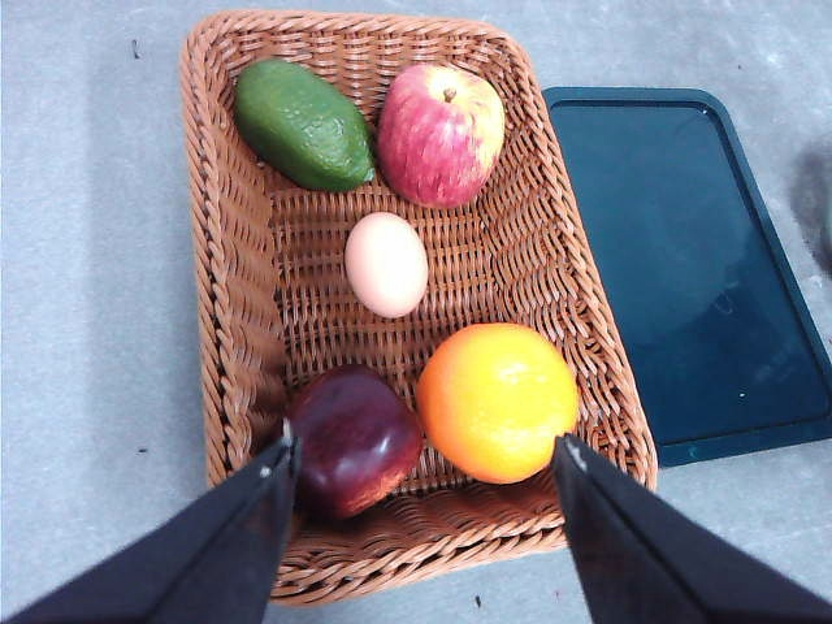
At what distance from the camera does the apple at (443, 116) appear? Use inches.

12.0 in

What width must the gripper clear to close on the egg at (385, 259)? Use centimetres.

4.2 cm

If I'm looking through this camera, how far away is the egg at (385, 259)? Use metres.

0.302 m

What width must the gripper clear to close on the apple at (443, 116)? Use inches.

2.6 in

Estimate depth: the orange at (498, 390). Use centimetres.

26.7 cm

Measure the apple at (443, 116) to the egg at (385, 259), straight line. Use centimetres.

8.0 cm

